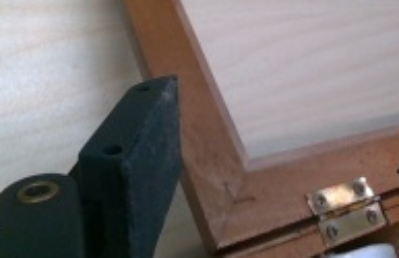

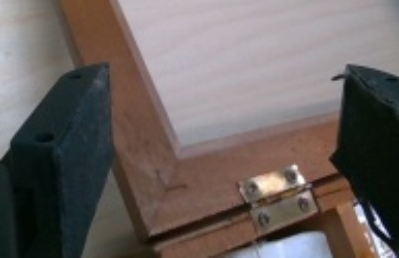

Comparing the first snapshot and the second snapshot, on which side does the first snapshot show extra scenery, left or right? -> Left.
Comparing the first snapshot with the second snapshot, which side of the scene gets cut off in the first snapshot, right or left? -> Right.
